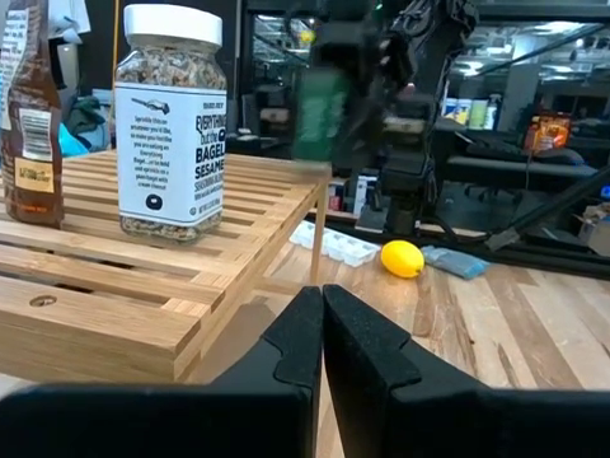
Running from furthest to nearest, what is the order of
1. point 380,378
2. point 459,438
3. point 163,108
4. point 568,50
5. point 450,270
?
point 568,50 > point 450,270 > point 163,108 > point 380,378 > point 459,438

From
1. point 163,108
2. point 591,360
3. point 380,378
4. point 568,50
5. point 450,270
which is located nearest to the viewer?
point 380,378

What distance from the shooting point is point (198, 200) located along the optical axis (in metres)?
0.199

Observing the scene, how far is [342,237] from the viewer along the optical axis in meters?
0.753

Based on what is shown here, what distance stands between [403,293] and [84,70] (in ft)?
11.347

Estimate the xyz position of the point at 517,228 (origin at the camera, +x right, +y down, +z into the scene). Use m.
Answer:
(0.365, -0.001, 0.736)

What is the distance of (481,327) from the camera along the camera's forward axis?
1.648 feet

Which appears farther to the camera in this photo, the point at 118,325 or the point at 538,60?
the point at 538,60

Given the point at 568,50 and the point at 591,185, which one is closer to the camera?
the point at 591,185

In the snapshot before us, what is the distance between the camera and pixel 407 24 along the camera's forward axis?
58.7cm

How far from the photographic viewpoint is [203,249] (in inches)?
7.85

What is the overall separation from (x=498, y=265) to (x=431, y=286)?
0.606 feet

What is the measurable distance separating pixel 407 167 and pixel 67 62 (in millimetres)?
3424

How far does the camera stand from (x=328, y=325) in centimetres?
8.6

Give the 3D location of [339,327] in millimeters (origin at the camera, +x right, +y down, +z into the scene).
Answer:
(7, 19, 80)

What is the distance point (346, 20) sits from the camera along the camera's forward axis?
17.11 inches

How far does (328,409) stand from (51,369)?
0.259 meters

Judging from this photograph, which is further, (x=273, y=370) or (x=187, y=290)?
(x=187, y=290)

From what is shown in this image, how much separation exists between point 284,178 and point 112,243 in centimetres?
22.3

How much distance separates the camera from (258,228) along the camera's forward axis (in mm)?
243

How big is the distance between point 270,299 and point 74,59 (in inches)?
137.67

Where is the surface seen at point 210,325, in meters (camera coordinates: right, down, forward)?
(-0.035, 0.035, 0.149)

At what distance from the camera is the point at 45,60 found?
18.3 cm
